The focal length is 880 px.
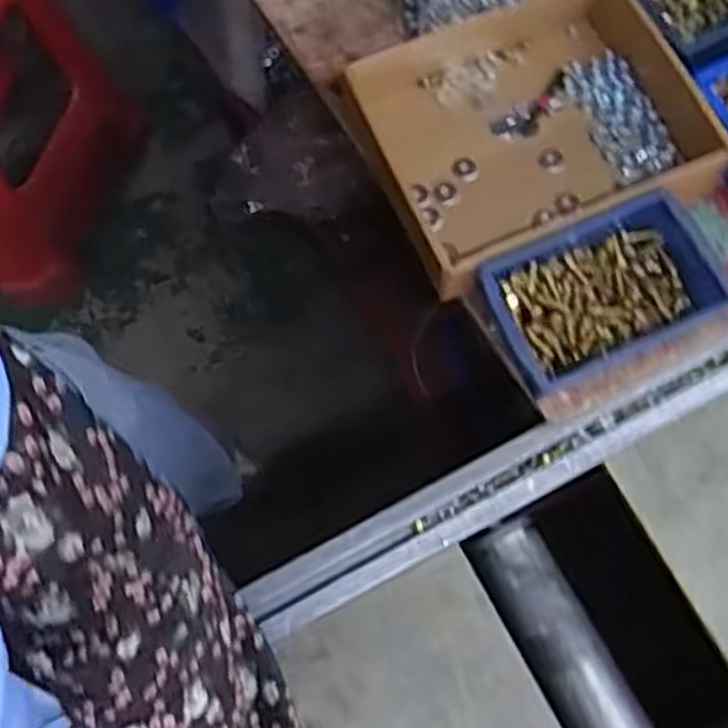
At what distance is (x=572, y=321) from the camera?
1.922 feet

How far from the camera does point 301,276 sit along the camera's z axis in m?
1.386

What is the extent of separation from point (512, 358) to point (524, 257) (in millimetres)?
67

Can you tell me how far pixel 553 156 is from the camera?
64.3 centimetres

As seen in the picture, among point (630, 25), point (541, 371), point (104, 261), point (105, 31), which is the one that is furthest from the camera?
point (105, 31)

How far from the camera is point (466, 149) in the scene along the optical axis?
65.1 cm

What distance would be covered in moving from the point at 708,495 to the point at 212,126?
1.161 metres

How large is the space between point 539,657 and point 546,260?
0.263 metres

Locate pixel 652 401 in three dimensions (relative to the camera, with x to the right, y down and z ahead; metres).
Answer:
(0.201, 0.025, 0.626)

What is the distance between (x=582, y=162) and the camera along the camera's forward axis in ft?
2.097

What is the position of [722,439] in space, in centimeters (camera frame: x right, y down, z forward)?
(24.4, 5.0, 61.5)

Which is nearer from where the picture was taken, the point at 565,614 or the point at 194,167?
the point at 565,614

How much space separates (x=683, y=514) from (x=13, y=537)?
46.1 centimetres

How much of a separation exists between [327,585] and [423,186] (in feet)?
0.944

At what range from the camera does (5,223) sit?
1127mm

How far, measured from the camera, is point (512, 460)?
617 mm

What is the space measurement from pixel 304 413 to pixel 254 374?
0.101 metres

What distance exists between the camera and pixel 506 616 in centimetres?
60.6

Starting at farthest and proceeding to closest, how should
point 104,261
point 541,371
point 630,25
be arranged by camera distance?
1. point 104,261
2. point 630,25
3. point 541,371

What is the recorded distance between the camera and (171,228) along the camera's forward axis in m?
1.491

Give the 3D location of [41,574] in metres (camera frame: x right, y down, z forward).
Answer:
(-0.100, 0.065, 0.275)

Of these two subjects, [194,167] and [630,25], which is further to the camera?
[194,167]
